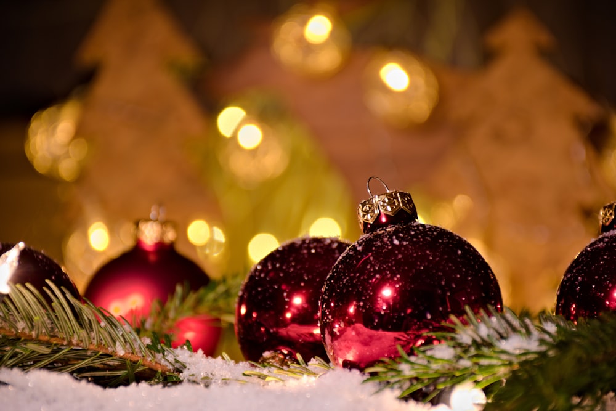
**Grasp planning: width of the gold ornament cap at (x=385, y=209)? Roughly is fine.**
20 mm

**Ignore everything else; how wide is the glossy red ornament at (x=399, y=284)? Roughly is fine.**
56 mm

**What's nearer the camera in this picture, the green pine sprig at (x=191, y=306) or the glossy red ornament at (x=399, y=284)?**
The glossy red ornament

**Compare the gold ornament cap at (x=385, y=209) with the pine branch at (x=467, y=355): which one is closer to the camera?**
The pine branch

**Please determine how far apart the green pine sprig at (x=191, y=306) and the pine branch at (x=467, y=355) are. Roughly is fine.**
152 mm

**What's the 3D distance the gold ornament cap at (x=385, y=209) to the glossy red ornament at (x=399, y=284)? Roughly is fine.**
34 mm

